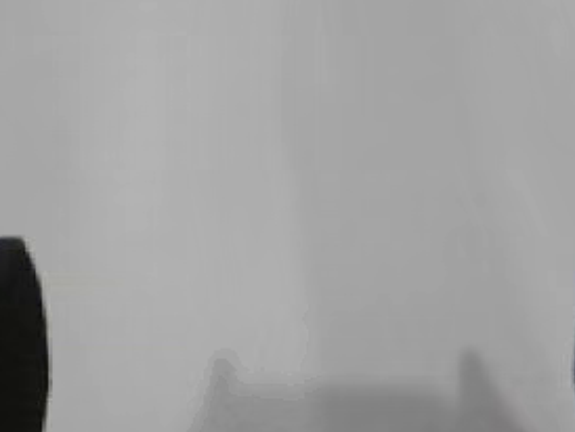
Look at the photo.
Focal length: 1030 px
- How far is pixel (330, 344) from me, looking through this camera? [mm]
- roughly 298 mm
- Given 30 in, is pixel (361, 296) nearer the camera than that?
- yep
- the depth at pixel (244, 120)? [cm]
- roughly 34.0 cm
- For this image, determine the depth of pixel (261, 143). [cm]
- roughly 33.5 cm
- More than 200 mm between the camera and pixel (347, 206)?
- yep
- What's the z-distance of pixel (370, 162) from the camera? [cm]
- roughly 32.5 cm
